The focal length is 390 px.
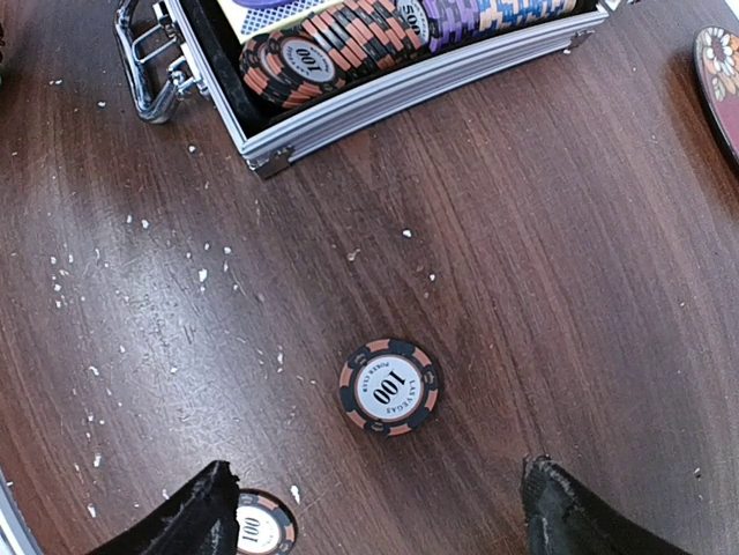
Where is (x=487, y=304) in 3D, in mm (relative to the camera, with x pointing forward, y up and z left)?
(166, -13, -49)

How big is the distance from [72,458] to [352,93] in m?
0.22

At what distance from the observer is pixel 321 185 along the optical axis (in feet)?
0.55

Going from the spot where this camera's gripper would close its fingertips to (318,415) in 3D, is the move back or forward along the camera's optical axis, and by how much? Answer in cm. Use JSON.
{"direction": "forward", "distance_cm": 6.4}

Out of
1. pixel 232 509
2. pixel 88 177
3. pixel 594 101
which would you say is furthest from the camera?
pixel 594 101

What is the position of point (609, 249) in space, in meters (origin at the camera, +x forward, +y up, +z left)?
(0.173, 0.013, -0.118)

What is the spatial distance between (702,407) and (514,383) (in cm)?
13.6

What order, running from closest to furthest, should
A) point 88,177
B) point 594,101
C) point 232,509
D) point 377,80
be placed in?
point 232,509 < point 377,80 < point 88,177 < point 594,101

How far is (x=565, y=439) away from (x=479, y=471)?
45 millimetres

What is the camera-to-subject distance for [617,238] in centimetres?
17.4

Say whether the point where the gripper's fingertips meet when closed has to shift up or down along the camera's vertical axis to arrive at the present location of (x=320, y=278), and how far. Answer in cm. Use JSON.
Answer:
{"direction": "up", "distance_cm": 5.3}

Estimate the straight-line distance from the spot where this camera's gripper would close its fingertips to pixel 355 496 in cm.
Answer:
7.5

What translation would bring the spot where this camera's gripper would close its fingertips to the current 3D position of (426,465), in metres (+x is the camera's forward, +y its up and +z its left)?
(0.064, -0.028, -0.021)

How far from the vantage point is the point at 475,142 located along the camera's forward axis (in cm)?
17.4

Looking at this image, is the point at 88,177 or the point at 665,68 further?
the point at 665,68

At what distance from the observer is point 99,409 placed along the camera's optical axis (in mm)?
149

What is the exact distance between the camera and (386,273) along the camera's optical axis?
0.541 ft

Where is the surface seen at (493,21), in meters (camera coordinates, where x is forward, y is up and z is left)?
(0.148, 0.116, -0.054)

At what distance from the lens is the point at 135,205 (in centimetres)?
16.2

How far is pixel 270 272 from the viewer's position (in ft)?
0.53

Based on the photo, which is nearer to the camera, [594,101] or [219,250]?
[219,250]

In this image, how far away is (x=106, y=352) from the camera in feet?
0.50

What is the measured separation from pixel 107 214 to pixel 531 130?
0.705 ft

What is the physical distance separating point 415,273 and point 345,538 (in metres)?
0.12

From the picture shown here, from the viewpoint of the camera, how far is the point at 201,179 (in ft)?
0.54

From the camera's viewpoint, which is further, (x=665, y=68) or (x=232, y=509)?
(x=665, y=68)

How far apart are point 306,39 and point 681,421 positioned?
276mm
